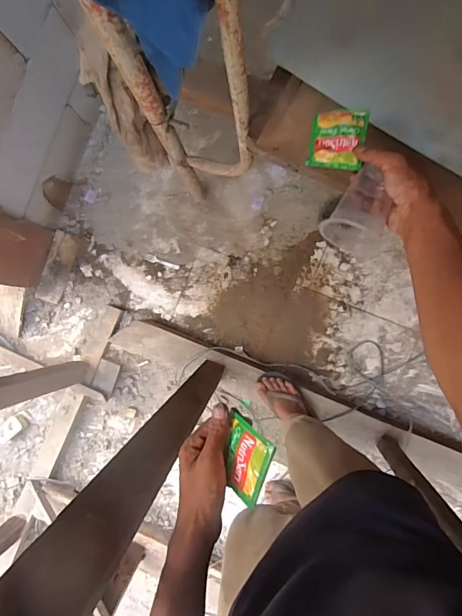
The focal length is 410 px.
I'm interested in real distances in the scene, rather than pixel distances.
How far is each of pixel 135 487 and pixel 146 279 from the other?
99.6 centimetres

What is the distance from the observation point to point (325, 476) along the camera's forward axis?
24.84 inches

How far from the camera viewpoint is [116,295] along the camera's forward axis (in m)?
1.43

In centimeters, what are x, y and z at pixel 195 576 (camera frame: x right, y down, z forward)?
(-3.4, 26.3, 38.1)

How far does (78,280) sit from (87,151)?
0.45 metres

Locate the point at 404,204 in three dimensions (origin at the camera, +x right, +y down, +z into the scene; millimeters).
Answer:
(210, -124, 502)

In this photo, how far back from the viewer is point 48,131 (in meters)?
1.21

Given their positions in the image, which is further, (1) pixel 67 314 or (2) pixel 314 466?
(1) pixel 67 314

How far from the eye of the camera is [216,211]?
1.41 metres

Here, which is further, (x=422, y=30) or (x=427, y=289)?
(x=422, y=30)

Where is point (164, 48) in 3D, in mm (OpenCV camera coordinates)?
(-87, -338, 551)

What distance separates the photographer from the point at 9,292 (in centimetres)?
138.9

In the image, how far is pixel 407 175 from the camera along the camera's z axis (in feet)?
1.62

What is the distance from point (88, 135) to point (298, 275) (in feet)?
2.90

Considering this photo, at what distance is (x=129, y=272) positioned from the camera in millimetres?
1432

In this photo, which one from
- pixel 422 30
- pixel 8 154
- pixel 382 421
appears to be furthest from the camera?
pixel 382 421

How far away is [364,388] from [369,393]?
0.080 ft

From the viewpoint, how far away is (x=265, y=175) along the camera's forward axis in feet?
4.59

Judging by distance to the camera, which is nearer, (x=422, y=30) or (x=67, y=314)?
(x=422, y=30)

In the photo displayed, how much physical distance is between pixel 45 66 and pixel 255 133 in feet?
2.48

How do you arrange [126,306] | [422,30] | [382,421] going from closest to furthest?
[422,30]
[382,421]
[126,306]

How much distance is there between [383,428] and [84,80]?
1195mm

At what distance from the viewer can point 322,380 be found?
1359mm
